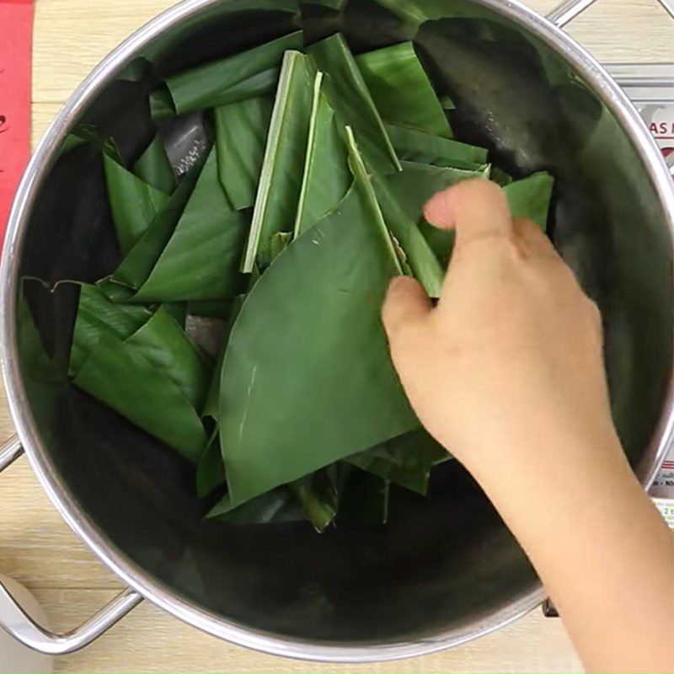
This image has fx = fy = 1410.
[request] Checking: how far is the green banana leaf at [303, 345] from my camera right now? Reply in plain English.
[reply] The z-distance from the camera to the green banana leaf at [303, 345] is 0.698 meters.
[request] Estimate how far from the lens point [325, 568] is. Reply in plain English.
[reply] The estimated depth of point [325, 568] from the camera is 0.731 meters.
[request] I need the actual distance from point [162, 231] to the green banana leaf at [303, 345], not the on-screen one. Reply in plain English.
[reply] The segment joining point [162, 231] and the green banana leaf at [303, 345] has a length of 0.109 meters.
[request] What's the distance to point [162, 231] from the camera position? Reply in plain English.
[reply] Measured from the camera, point [162, 231] is 0.747 meters away.
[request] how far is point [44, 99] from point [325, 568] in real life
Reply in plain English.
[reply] From point [325, 568] to point [44, 99] it is 0.313 meters.
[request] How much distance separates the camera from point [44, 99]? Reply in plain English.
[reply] The distance between the lens and point [44, 99] is 0.810 meters.
